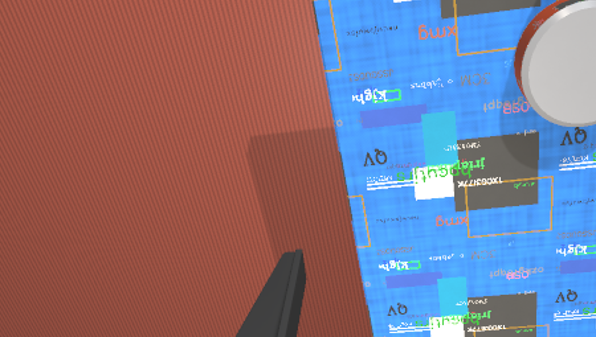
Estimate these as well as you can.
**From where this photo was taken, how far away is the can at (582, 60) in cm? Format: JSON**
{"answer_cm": 32.8}

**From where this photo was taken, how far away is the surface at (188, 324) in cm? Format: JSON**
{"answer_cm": 145.8}

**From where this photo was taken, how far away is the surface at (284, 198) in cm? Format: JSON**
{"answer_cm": 124.6}

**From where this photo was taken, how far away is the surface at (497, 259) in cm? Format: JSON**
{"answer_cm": 43.8}

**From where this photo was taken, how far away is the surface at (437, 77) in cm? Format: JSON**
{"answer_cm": 38.6}

